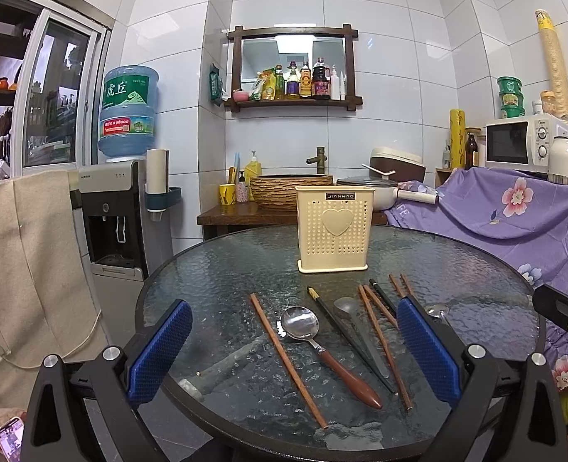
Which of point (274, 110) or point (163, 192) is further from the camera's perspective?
point (274, 110)

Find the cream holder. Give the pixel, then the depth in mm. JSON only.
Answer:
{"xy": [332, 230], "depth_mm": 452}

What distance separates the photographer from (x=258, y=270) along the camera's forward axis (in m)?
0.492

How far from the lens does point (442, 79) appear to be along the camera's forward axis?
119.9 centimetres

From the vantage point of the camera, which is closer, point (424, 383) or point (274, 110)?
point (424, 383)

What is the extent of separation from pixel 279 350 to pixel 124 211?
851 millimetres

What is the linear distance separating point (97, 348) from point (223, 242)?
0.906 meters

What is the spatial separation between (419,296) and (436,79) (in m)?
1.563

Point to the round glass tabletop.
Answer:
[221,275]

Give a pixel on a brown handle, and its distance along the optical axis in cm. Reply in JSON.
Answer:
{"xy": [352, 382], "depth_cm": 19.9}

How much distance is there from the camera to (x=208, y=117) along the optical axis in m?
1.109

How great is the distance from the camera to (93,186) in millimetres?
796

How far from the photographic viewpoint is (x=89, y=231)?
85.2cm

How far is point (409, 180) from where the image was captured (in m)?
1.157

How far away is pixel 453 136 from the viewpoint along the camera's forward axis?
45.36 inches

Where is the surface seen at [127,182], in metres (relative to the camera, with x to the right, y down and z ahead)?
(-0.571, -0.171, 0.790)

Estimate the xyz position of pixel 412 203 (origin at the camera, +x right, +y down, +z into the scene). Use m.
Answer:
(0.537, -0.111, 0.966)

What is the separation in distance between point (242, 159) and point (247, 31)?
32.13 inches

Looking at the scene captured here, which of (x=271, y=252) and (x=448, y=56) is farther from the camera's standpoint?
(x=448, y=56)

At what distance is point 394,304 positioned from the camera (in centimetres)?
34.3
